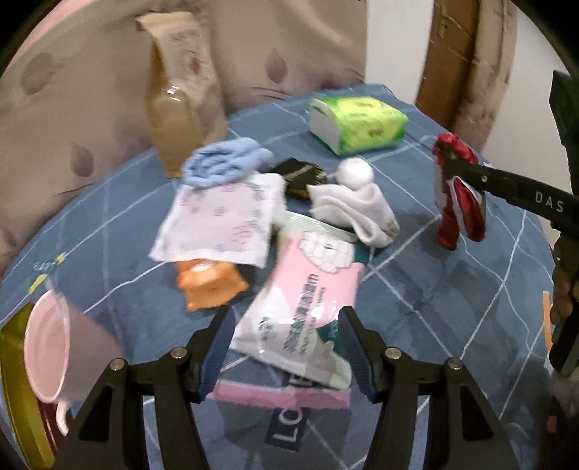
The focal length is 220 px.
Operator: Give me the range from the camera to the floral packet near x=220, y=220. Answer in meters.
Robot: 0.152
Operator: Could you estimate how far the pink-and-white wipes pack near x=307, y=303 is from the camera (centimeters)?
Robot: 14.7
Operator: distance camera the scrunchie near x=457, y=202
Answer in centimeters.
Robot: 12.4
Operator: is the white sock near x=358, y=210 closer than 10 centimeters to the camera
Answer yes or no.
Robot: No
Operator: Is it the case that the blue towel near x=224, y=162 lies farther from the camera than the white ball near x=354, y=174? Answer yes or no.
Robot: No
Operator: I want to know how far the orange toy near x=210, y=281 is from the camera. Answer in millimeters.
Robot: 145
